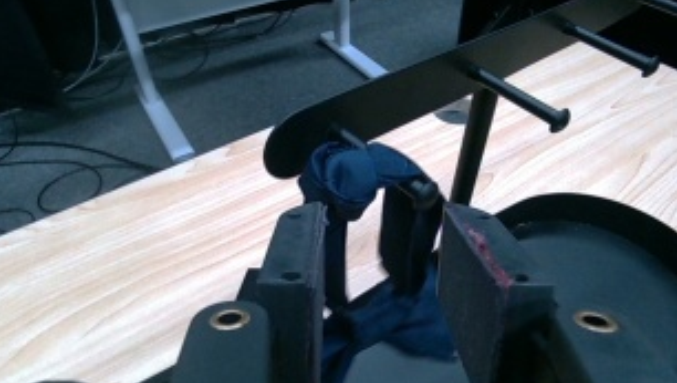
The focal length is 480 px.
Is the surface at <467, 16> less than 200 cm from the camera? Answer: Yes.
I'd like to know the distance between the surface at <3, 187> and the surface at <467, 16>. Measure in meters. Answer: About 1.536 m apart.
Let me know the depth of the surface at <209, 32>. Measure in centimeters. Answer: Depth: 200.0 cm.
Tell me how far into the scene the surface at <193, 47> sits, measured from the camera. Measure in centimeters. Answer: Somewhere near 191.4 cm.
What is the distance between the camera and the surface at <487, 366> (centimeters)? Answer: 7.6 cm, roughly.
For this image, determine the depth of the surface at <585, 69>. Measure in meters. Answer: Somewhere near 0.537 m.
